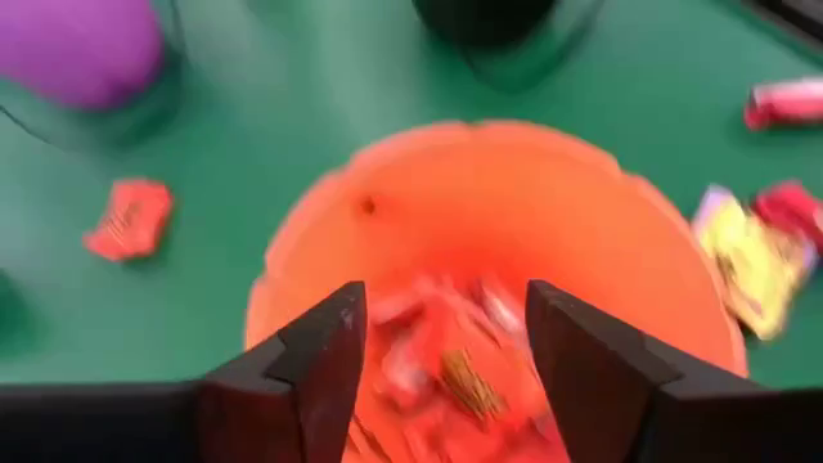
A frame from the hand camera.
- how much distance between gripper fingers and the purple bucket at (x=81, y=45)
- 0.444 meters from the fingertips.
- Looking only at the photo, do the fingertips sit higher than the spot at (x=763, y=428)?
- Yes.
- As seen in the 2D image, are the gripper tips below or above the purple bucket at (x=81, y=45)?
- The gripper tips appear below the purple bucket at (x=81, y=45) in the 2D image.
